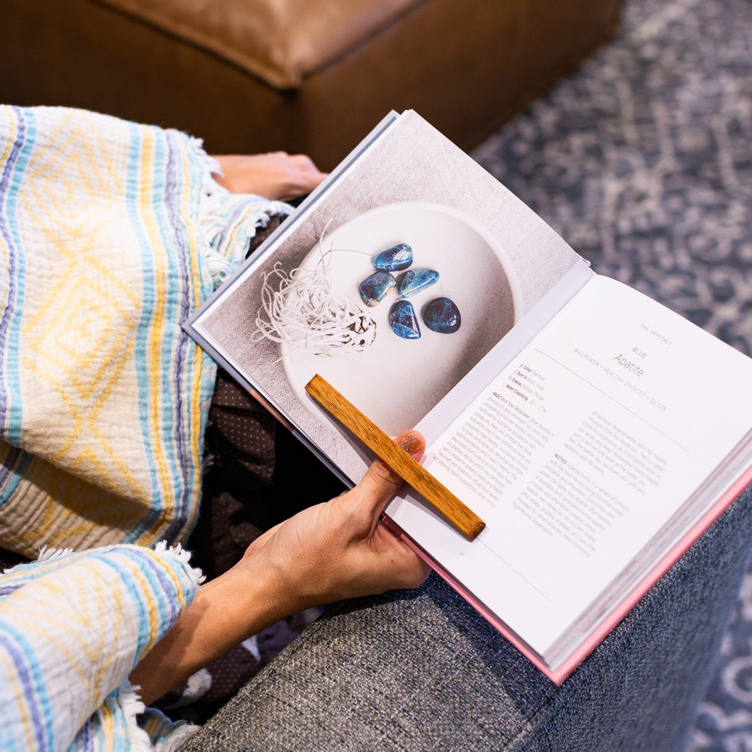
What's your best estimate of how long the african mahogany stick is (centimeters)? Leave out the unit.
13.5
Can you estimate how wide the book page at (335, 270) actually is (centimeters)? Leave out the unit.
15.4
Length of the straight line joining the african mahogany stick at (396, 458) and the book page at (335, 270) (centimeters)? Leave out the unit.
13.6
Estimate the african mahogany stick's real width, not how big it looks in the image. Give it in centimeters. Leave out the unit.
1.3
